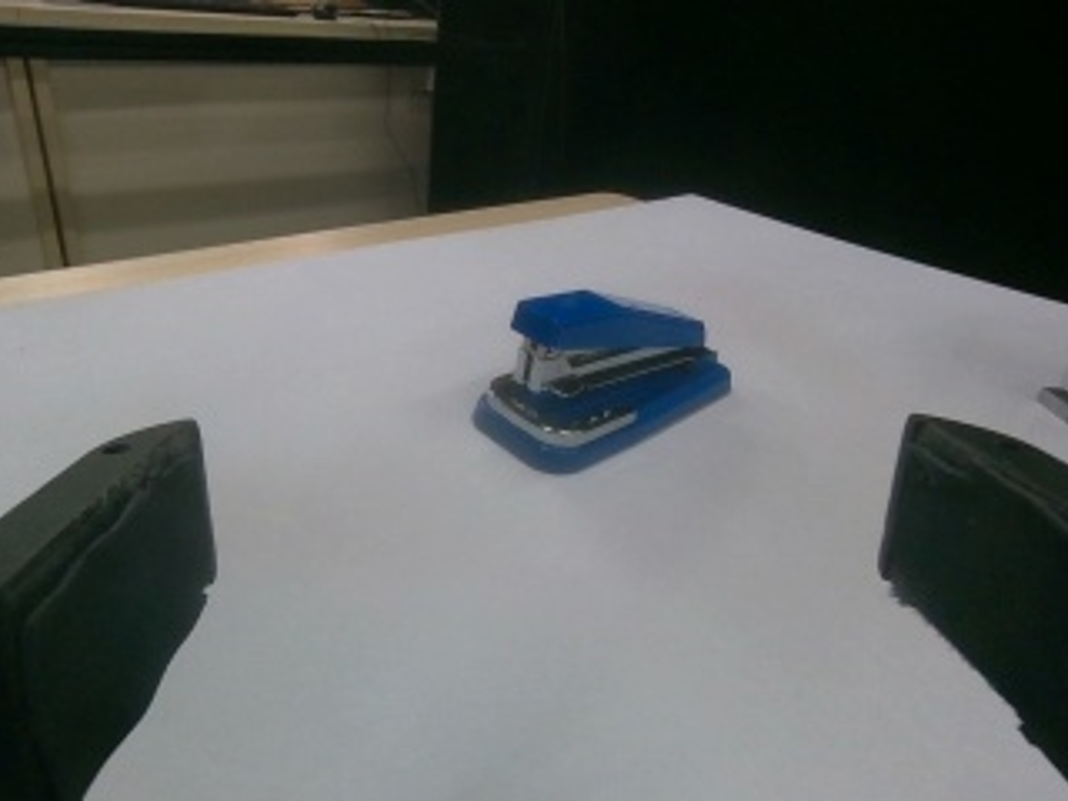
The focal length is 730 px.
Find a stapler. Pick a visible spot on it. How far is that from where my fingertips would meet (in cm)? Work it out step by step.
Where the fingertips would meet: pixel (536, 448), depth ≈ 11.4 cm
Stapler: pixel (619, 372), depth ≈ 31.8 cm
Forward = object depth − fingertip depth = 31.8 − 11.4 = 20.4 cm
Right of the fingertips ≈ 5.4 cm
Down from the fingertips ≈ -2.0 cm
Distance = √(forward² + right² + down²) = √(20.4² + 5.4² + (-2.0)²) = 21.2 cm
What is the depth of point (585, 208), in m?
0.708
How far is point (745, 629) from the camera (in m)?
0.227
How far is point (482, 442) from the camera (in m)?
0.306
